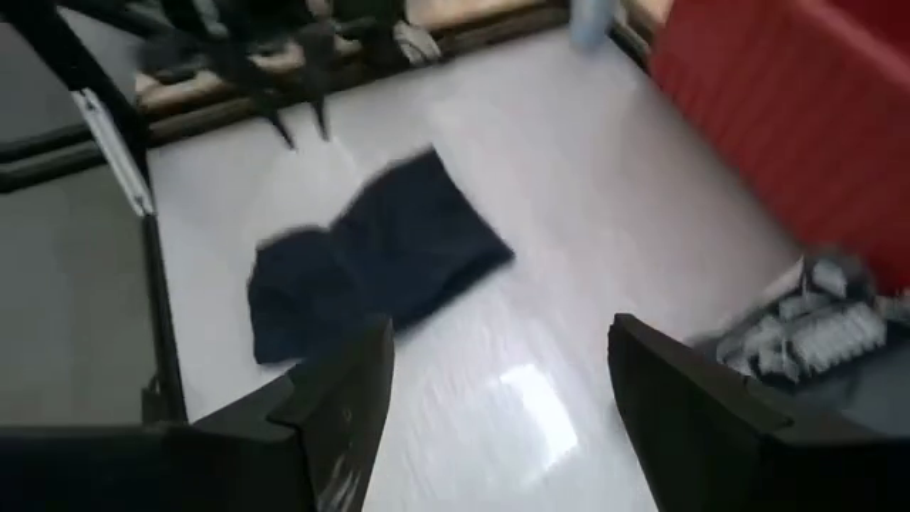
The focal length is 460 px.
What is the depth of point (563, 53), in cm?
76.8
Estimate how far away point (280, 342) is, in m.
0.48
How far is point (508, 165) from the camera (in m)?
0.64
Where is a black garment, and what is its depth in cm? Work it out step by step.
Location: (408, 248)
Opposite edges: (254, 337), (469, 205)
Size in the image = sqrt((469 - 254)^2 + (337 - 205)^2) = 252 px
True size: about 29.2 cm
Depth = focal length * true size / size in the image = 460 * 29.2 / 252 = 53.3 cm
